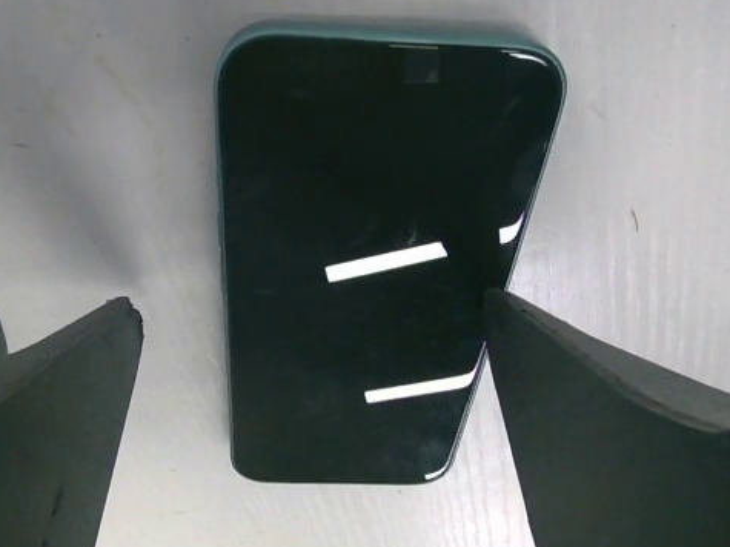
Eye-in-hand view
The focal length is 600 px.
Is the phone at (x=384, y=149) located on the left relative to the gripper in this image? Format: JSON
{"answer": false}
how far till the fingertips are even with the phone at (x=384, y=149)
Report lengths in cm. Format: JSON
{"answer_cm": 1.4}
